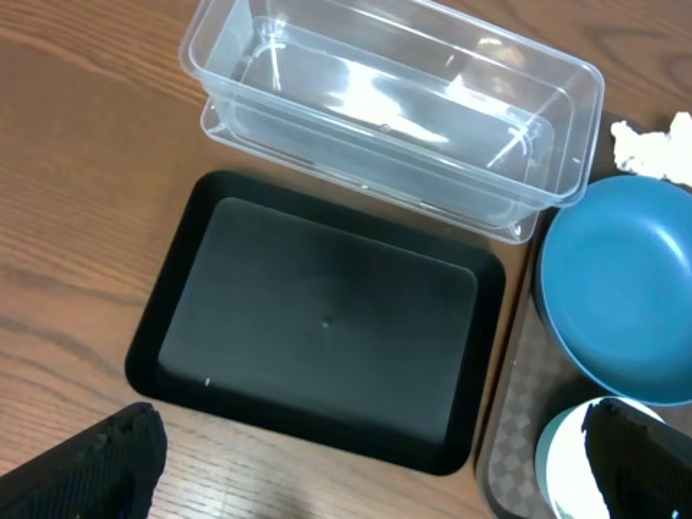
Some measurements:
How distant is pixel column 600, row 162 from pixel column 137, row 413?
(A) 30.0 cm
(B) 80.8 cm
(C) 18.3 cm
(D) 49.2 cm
D
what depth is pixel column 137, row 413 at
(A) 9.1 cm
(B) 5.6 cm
A
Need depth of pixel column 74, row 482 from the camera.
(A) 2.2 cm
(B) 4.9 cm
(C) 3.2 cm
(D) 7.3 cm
D
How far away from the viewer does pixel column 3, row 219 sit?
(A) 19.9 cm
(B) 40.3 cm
B
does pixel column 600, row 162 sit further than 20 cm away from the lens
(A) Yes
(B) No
A
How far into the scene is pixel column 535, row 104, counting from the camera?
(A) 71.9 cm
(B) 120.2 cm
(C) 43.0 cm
C
